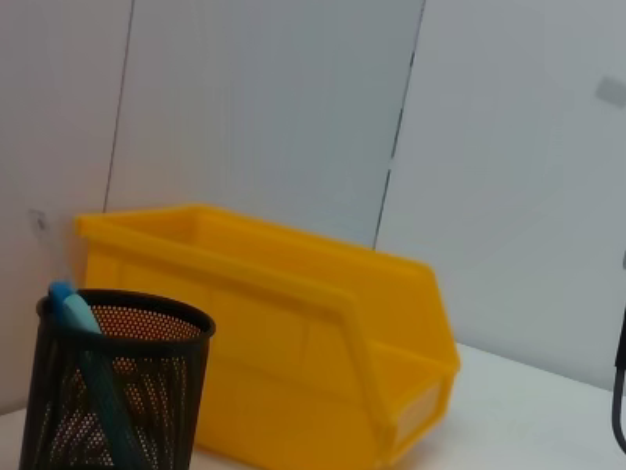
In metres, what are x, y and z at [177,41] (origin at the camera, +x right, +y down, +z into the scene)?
(-0.088, -0.126, 0.633)

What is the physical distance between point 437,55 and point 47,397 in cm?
60.4

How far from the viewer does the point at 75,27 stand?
554 millimetres

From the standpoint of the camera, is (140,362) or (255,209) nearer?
(140,362)

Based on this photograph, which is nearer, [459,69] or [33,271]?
[33,271]

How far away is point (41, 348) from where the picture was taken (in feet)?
1.412

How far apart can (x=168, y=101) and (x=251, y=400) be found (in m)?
0.215

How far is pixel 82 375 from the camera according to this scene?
1.377 feet

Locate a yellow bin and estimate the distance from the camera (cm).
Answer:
(293, 357), 52.9 cm

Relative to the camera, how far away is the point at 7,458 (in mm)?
516

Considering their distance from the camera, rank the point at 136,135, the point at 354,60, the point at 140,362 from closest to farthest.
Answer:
the point at 140,362, the point at 136,135, the point at 354,60

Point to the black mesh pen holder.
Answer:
[115, 430]

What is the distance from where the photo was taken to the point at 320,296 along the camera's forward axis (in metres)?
0.512

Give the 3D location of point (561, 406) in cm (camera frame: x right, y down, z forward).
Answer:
(20.6, 14.3, 78.4)

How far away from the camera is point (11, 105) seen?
0.527 metres

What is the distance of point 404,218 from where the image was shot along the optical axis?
955 millimetres

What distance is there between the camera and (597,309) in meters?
0.874

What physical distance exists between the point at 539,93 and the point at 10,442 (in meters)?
0.569

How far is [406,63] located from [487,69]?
81 millimetres
